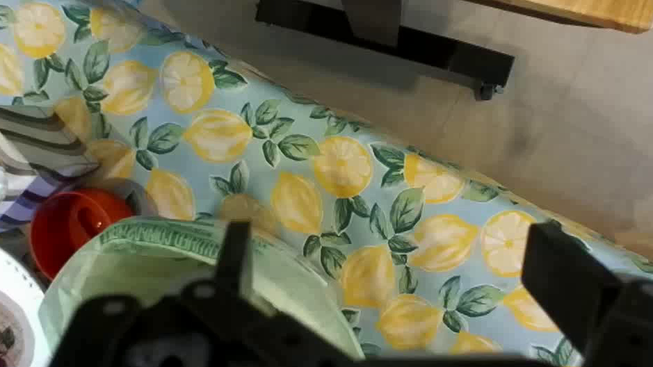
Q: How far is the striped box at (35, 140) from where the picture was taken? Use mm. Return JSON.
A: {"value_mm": 597}
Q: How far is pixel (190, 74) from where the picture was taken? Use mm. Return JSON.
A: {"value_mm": 658}
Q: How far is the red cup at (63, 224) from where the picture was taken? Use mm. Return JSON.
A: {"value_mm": 674}
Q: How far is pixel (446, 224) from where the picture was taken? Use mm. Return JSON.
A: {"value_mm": 639}
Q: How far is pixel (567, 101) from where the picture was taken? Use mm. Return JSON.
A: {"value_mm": 1430}
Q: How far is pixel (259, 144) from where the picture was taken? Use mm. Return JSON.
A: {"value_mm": 656}
